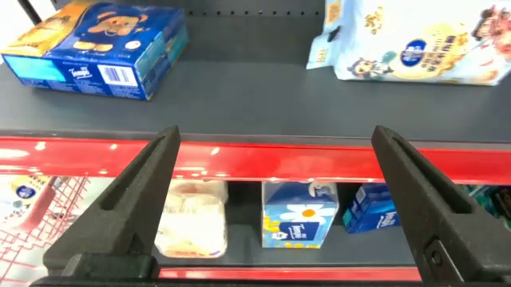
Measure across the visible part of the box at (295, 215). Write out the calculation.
Physical span ≈ 13.2 cm
Edge pixels: (263, 215), (334, 215)
Span in pixels = 334 - 263 = 71 px
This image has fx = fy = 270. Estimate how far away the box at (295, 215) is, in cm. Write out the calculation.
Depth = focal length * physical span / span in pixels = 270 * 13.2 / 71 = 50.2 cm
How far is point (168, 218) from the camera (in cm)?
50.1
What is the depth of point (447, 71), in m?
0.32
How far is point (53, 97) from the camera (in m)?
0.31
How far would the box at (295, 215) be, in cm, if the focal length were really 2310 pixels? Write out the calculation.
Depth = focal length * physical span / span in pixels = 2310 * 13.2 / 71 = 429.5 cm
